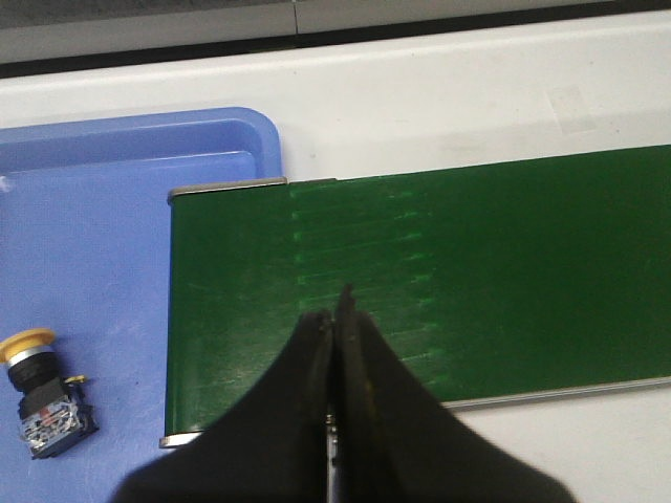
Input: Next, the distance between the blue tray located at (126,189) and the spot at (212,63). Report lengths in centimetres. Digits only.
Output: 14.2
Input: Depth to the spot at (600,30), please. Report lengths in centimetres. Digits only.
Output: 48.0
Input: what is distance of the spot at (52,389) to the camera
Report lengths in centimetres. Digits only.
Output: 32.7
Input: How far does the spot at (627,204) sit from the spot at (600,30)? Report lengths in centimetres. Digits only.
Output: 23.2
